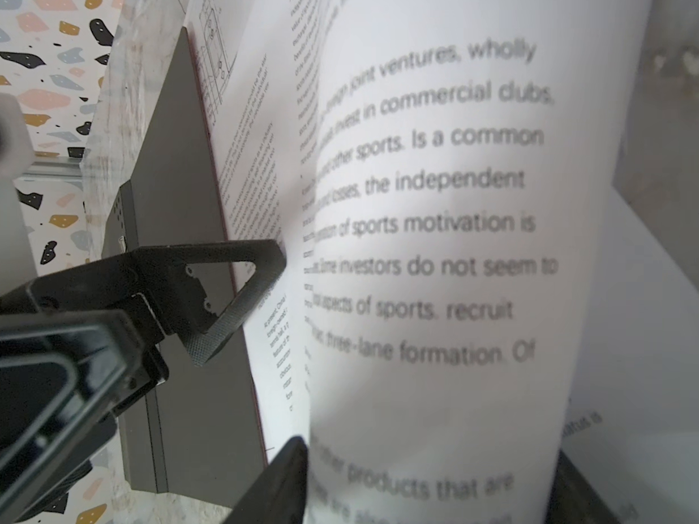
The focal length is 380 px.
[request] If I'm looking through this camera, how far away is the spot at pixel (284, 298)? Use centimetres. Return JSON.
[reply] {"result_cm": 20.5}
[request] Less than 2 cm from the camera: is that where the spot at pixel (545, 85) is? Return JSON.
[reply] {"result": false}
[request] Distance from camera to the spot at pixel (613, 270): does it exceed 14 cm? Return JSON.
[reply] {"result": false}
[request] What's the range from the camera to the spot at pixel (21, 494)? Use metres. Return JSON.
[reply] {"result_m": 0.122}
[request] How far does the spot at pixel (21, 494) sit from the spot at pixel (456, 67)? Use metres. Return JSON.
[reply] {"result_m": 0.149}
